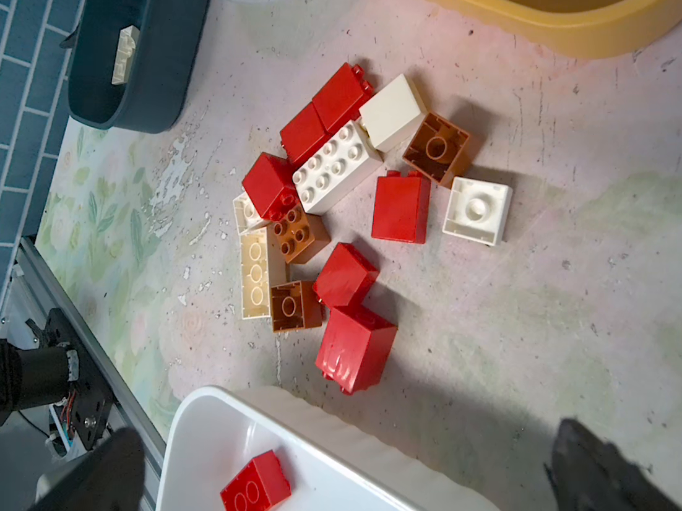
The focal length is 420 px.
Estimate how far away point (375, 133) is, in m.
0.285
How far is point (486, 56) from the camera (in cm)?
26.0
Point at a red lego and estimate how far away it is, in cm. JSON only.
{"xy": [258, 489], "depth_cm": 29.5}
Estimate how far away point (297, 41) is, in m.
0.366
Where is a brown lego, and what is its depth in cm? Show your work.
Pixel: (435, 154)
Edge pixels: (414, 135), (468, 167)
Size in the image = √((468 - 414)² + (167 - 135)²) = 63 px
Physical size ≈ 3.7 cm
Distance from the camera = focal length × physical size / size in the image = 420 × 3.7 / 63 = 24.7 cm
